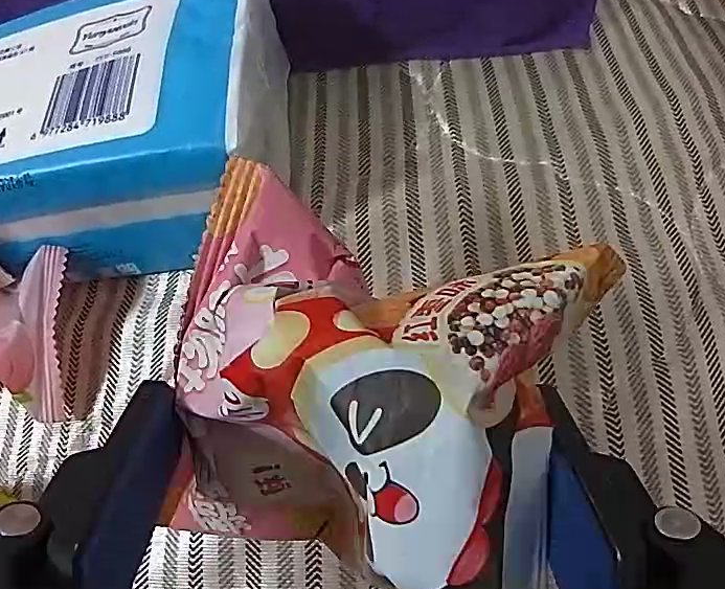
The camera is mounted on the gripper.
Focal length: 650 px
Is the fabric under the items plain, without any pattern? No, the fabric has a striped pattern.
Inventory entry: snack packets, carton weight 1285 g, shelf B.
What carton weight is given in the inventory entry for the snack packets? The carton weight given is 1285 g.
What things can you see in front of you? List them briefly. Snack packets, a blue-and-white package with a barcode, striped fabric, purple cloth, gripper fingers
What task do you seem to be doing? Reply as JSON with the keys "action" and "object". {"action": "grasping", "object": "colorful snack packet"}
What distance separates the panda packet @ (408, 425) from the camera (centimetres)? Number only. 8.1
